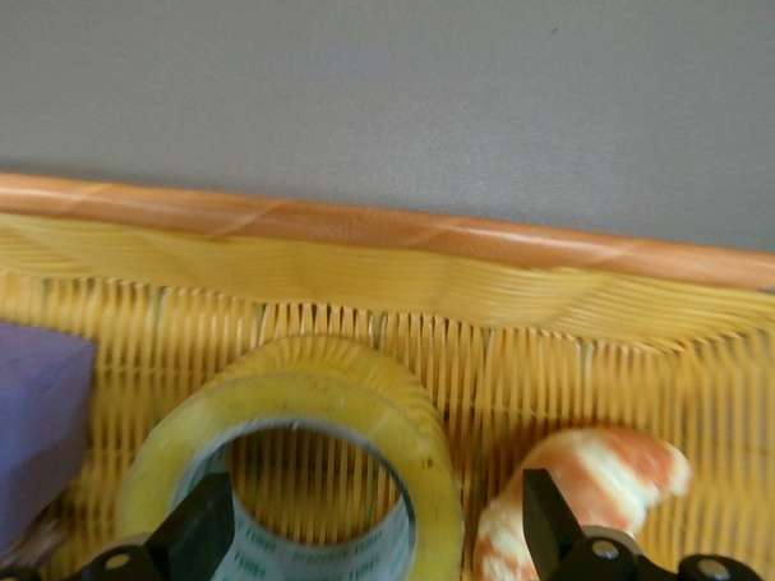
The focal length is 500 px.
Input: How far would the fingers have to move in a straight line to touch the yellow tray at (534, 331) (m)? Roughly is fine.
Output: That's about 0.08 m.
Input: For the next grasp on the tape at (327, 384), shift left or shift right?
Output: The answer is left.
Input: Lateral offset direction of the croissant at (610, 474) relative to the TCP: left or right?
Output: It's right for the croissant at (610, 474).
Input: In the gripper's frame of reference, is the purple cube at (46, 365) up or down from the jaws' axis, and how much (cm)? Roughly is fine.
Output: It's 4 cm up.
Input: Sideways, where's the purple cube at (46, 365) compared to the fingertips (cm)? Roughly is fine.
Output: 11 cm left, approximately.
